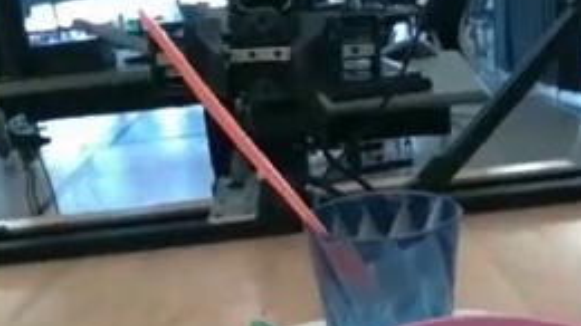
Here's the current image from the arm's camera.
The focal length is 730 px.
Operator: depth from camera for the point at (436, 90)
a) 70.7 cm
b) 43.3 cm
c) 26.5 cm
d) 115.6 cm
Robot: d)
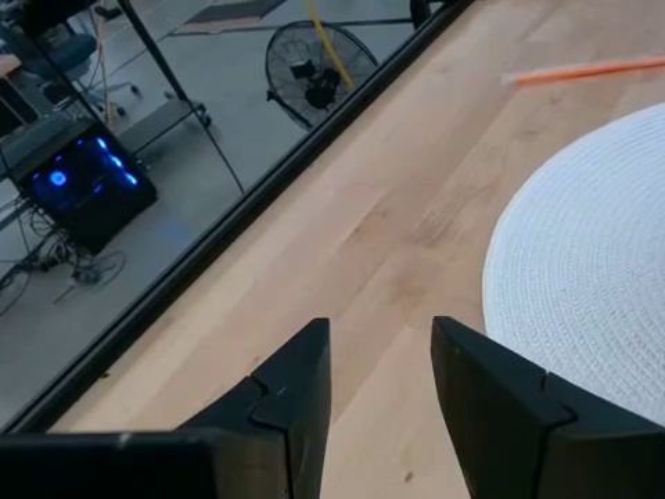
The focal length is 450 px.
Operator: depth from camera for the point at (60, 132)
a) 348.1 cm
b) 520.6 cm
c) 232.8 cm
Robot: c)
